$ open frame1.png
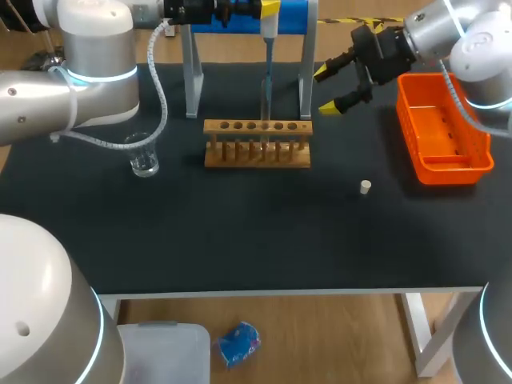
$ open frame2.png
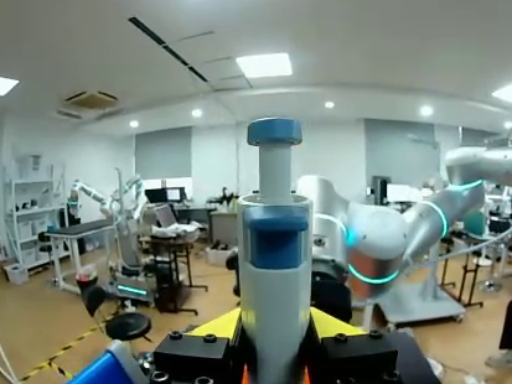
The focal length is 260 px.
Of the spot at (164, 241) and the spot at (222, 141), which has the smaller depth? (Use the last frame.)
The spot at (164, 241).
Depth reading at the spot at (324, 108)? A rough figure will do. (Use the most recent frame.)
4.5 m.
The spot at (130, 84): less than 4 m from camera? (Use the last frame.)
Yes.
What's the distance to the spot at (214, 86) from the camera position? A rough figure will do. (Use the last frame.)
3.6 m.
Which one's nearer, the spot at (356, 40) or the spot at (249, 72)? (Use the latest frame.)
The spot at (356, 40).
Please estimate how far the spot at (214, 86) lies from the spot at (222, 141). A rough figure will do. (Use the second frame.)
2.1 m.
